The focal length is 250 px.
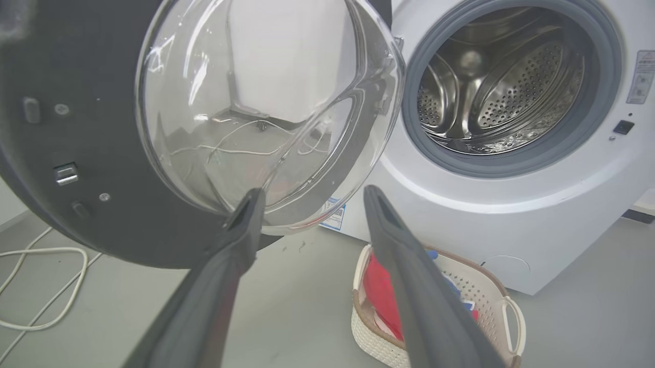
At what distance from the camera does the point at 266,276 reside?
2.134ft

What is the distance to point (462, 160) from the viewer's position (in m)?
0.531

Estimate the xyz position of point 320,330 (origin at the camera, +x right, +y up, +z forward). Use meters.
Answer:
(-0.011, -0.338, 0.553)

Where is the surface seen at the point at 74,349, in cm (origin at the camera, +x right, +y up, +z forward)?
(-51.2, -34.9, 47.7)

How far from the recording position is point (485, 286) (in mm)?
536

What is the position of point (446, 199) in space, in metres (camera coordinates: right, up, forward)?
(0.278, -0.049, 0.577)

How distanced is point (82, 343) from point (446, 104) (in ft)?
3.689

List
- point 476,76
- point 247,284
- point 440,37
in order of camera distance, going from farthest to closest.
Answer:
point 476,76, point 247,284, point 440,37

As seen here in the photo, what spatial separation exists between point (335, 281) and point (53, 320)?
0.645m

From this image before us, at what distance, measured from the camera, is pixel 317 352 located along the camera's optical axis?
0.519 m

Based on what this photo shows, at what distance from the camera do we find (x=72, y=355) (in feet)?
1.535

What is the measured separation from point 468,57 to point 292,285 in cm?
81.8

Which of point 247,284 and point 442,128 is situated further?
point 442,128

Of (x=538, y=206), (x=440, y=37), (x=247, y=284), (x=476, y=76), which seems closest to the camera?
(x=440, y=37)

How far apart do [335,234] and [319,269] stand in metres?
0.130

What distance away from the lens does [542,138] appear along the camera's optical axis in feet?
1.567

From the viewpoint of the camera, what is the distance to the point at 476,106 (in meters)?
0.804

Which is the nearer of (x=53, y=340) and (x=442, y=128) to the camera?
(x=53, y=340)

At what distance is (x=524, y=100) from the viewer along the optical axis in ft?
2.425

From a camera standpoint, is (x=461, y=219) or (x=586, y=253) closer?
(x=461, y=219)

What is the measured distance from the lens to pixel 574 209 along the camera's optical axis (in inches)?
18.84

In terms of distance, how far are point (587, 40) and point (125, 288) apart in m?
1.034

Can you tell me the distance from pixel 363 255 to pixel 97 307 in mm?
613
